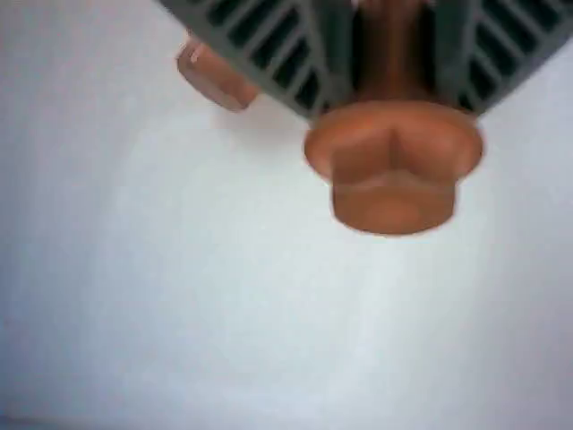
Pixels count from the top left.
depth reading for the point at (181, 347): 17.1 centimeters
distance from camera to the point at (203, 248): 16.1 centimeters
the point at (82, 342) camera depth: 17.1 centimeters
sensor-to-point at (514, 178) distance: 15.4 centimeters
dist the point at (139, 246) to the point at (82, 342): 4.9 centimeters
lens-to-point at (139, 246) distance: 16.2 centimeters
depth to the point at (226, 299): 16.6 centimeters
